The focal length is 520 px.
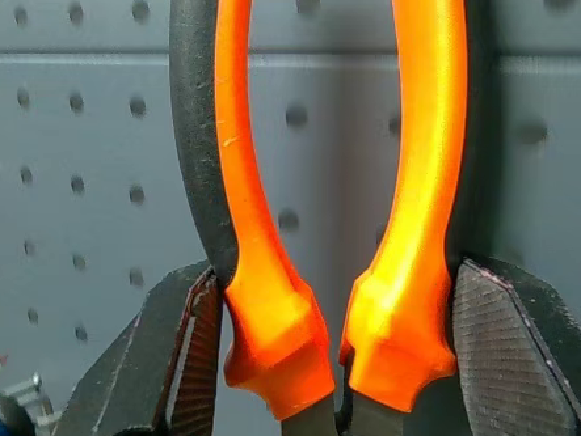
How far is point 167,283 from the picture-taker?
0.267ft

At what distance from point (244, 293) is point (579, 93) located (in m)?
0.077

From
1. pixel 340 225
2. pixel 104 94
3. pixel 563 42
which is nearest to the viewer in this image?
pixel 563 42

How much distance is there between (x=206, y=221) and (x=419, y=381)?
4.6 centimetres

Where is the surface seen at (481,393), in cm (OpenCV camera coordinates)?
(3.0, 2.8, 8.0)

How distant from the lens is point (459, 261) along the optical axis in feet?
0.292

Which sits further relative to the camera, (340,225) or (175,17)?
(340,225)

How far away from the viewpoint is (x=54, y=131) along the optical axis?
0.171m

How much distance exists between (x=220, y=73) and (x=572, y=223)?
0.079m

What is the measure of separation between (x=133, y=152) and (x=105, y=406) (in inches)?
4.19

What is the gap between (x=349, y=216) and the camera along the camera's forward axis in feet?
0.424

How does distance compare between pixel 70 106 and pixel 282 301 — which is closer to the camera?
pixel 282 301

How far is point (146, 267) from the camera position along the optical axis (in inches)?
6.35

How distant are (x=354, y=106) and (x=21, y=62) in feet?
0.392

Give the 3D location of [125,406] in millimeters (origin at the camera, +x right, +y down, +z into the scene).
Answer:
(-20, 23, 62)

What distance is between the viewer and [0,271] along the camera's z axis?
0.198 m

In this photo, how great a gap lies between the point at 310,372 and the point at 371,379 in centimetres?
1.1

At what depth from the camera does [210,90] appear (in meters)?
0.079

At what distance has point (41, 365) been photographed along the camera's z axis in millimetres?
195

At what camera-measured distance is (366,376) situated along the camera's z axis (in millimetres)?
88

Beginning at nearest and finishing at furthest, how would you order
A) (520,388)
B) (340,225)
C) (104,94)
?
(520,388) → (340,225) → (104,94)

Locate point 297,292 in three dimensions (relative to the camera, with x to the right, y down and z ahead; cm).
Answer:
(0.1, 1.3, 8.7)

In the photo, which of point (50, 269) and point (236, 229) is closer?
point (236, 229)
